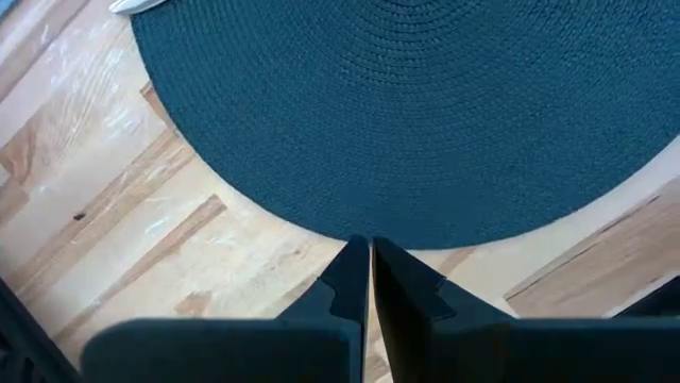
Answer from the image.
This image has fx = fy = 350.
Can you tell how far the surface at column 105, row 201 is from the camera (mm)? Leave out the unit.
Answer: 260
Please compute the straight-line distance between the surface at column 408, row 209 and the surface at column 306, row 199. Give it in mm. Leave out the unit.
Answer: 70
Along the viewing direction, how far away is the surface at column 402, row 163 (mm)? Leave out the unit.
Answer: 227
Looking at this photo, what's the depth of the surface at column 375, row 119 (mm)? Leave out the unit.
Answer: 226
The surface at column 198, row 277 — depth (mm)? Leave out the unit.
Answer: 257
